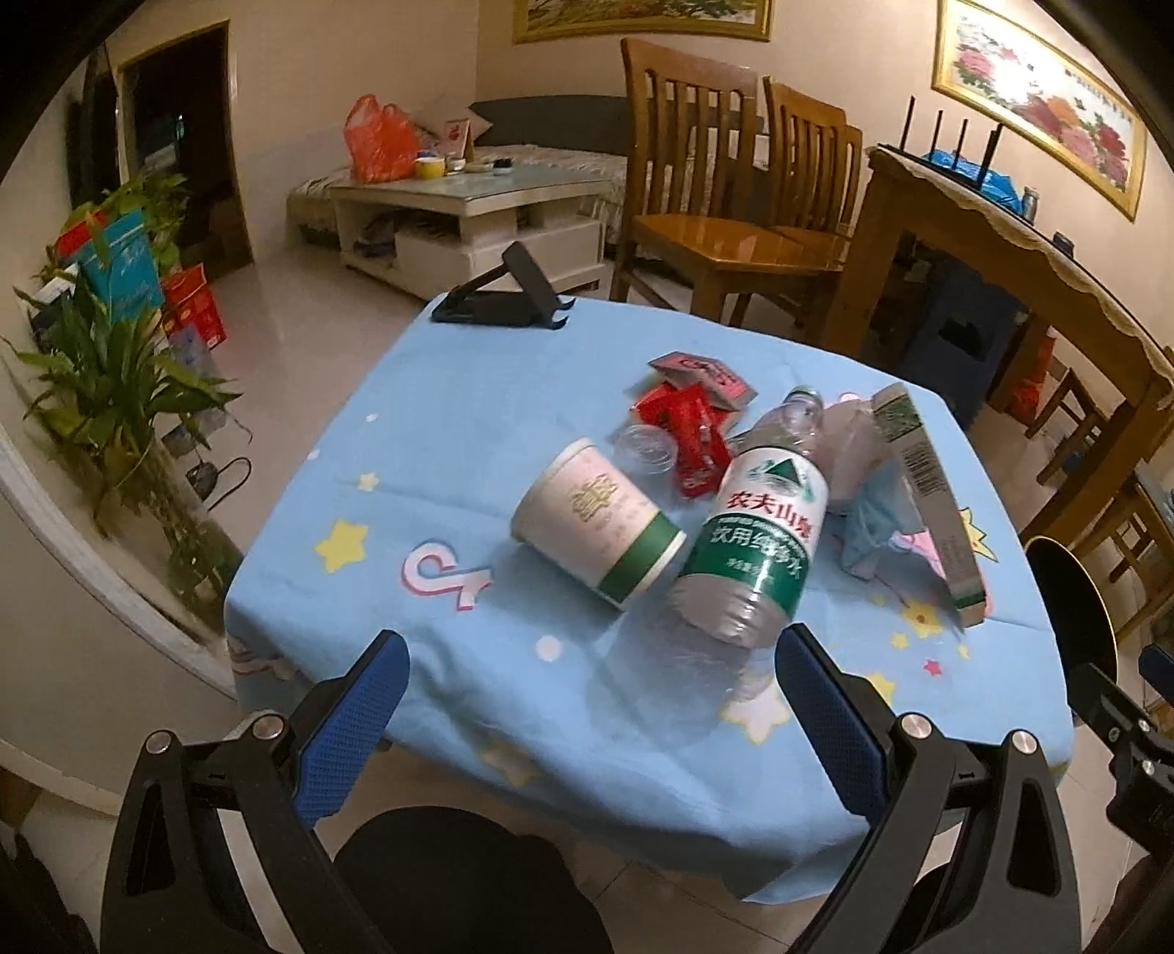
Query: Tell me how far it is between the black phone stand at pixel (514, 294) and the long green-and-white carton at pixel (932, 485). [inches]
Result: Approx. 16.9 in.
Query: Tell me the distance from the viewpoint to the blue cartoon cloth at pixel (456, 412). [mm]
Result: Approx. 343 mm.
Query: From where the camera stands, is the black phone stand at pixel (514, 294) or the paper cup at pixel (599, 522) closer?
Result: The paper cup.
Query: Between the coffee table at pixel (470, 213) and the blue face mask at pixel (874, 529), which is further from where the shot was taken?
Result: The coffee table.
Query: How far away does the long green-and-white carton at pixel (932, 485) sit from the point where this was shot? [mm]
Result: Approx. 208 mm.
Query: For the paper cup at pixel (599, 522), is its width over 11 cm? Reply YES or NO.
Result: NO.
